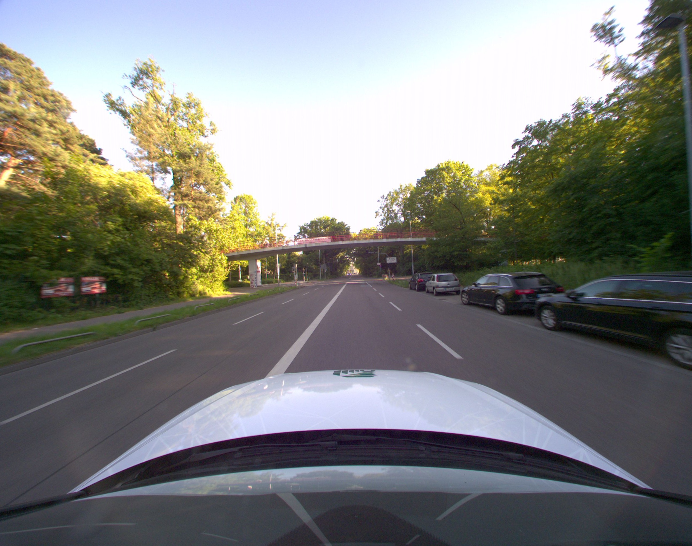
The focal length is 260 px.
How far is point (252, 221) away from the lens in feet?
252

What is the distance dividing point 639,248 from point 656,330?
6499 millimetres

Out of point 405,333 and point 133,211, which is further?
point 133,211

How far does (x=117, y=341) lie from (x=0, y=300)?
604cm

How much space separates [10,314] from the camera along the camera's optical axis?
955cm

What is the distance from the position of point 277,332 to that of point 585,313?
23.8ft

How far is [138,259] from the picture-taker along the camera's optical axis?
14.5 m

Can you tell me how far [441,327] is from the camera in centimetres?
704

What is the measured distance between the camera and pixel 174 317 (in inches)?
422

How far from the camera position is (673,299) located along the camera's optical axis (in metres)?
4.25

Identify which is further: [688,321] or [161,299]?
[161,299]

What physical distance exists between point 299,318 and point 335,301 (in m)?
4.87

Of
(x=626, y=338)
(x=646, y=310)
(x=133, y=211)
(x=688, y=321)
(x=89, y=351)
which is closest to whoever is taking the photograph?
(x=688, y=321)

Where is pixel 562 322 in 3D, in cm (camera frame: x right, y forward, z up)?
(527, 645, -126)

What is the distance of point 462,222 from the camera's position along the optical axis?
89.5ft

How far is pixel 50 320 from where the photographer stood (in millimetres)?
10517

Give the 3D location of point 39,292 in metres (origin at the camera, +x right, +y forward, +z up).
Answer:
(-13.44, 11.17, -0.89)

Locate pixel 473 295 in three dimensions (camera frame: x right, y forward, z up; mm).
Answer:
(5402, 11374, -1057)

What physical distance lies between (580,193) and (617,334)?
34.1 ft

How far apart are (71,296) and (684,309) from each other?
21.3m

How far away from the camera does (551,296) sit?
6.79m

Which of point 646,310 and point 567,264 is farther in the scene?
point 567,264

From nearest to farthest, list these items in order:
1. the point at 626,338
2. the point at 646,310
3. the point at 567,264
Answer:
the point at 646,310 < the point at 626,338 < the point at 567,264
